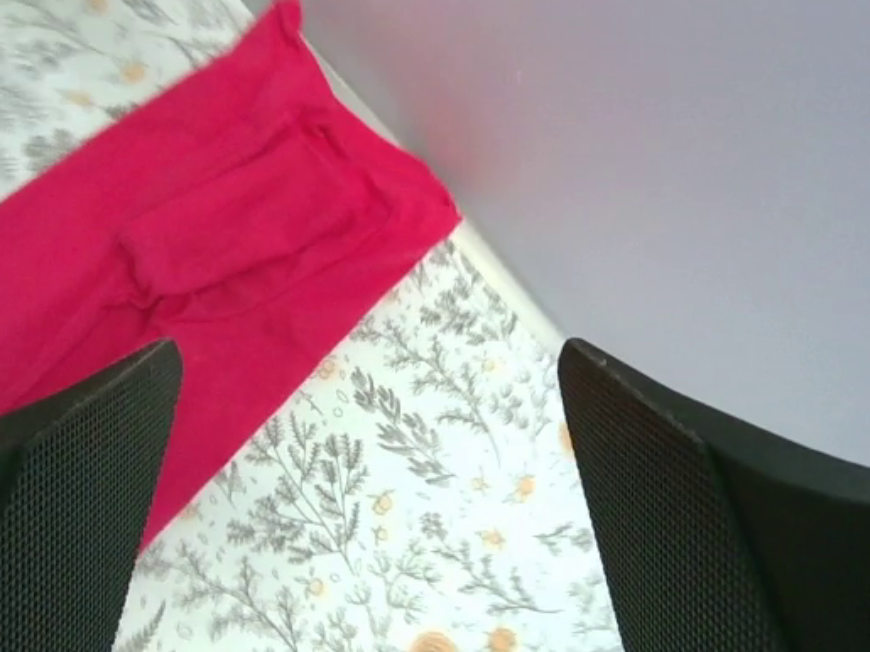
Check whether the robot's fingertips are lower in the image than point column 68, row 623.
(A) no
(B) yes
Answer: (A) no
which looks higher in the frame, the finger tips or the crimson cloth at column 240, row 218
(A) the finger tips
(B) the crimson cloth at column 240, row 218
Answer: (B) the crimson cloth at column 240, row 218
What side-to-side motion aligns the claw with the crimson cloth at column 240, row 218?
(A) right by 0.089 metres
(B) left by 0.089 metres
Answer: (B) left by 0.089 metres
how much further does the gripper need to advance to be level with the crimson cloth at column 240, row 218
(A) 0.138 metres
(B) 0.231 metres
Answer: (B) 0.231 metres
